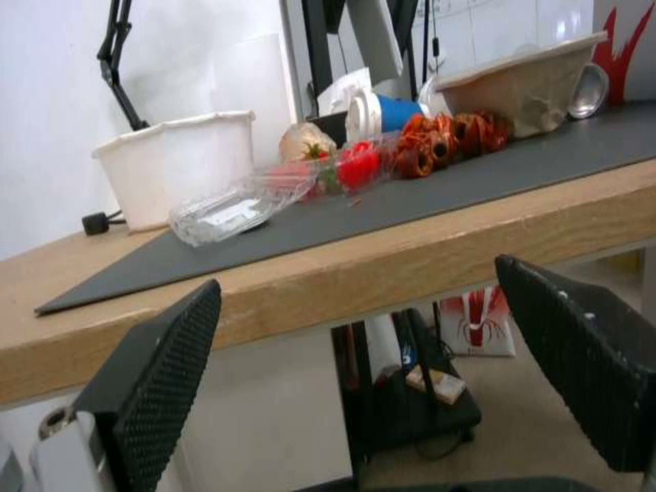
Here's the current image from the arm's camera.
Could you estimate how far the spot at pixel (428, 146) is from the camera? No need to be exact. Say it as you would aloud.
thirty-one centimetres
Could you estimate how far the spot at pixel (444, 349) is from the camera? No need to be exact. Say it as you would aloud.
one hundred forty-three centimetres
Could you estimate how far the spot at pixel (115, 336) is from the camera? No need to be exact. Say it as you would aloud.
seventeen centimetres
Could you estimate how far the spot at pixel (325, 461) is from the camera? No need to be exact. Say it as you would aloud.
one hundred centimetres
